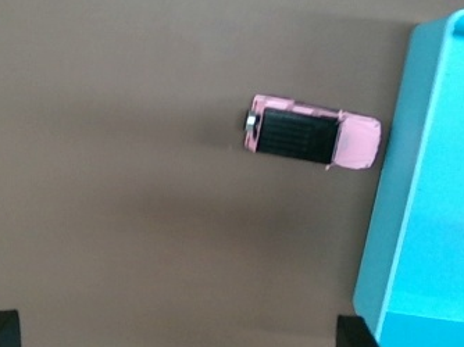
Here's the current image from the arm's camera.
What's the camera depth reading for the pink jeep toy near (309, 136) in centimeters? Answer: About 49.5 centimetres.
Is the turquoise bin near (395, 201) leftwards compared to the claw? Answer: No.
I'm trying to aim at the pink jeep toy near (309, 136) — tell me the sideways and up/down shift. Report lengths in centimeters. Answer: 9.7 centimetres right and 1.7 centimetres up should do it.
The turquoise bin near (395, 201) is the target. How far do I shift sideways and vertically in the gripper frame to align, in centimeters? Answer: In the end effector's frame, pointing the fingers straight at the turquoise bin near (395, 201) calls for a shift of 15.9 centimetres right and 3.0 centimetres down.
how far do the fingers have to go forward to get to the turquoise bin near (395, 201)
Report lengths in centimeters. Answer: 27.5 centimetres or so.
